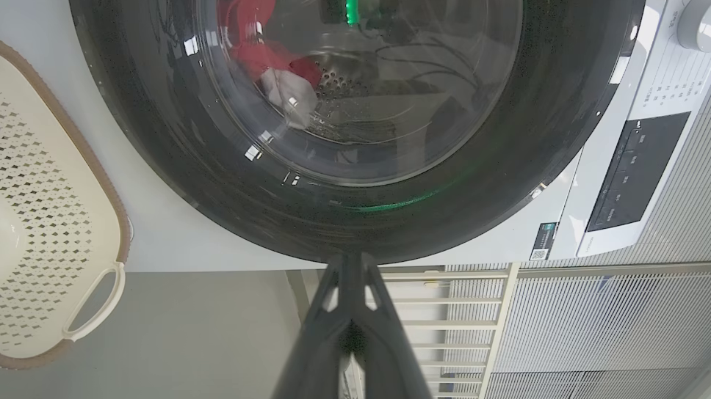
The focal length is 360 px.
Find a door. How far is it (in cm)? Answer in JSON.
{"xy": [175, 154], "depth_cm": 37.0}
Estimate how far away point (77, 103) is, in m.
0.390
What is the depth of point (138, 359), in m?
0.666
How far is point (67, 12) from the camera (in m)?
0.337
